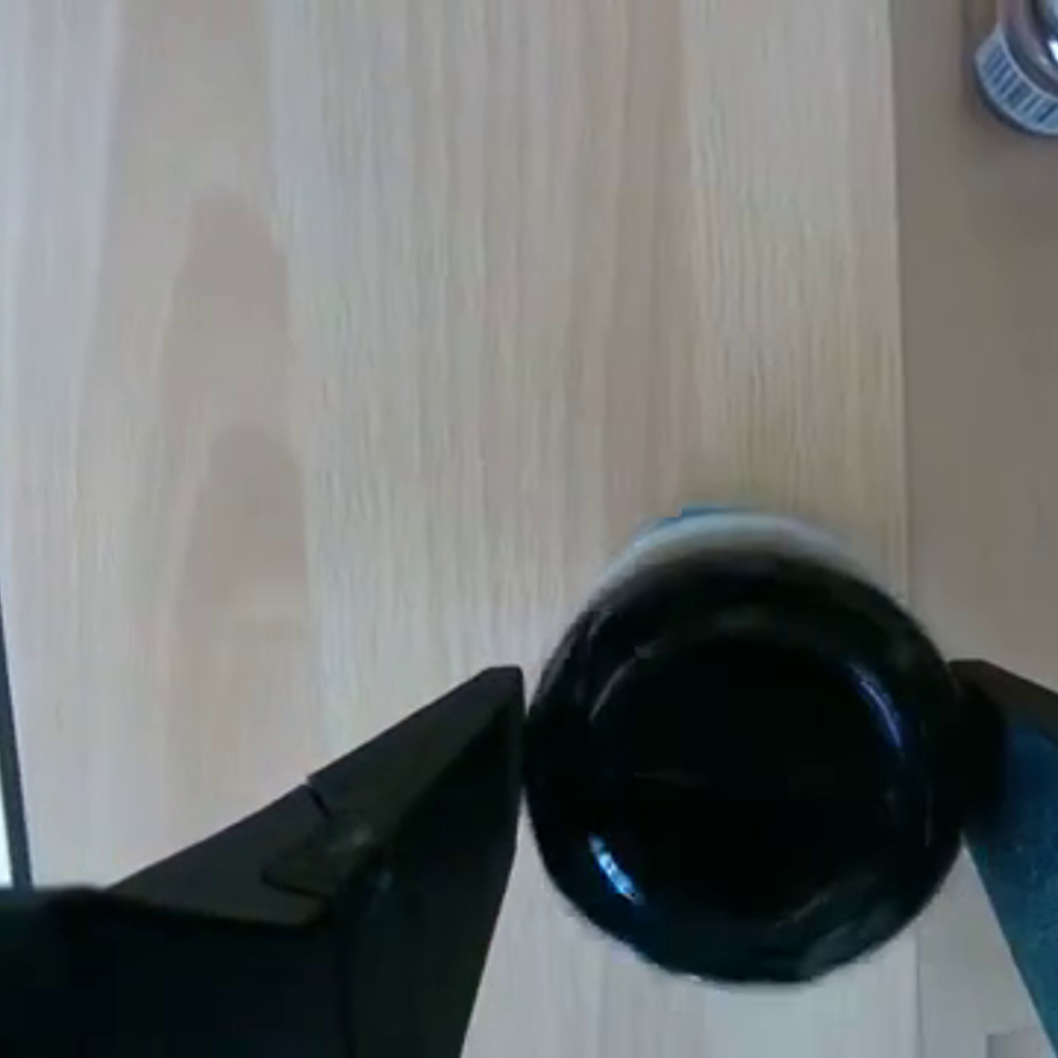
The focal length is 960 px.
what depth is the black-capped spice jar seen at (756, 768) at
approximately 9 cm
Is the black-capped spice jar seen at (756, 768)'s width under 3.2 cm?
no
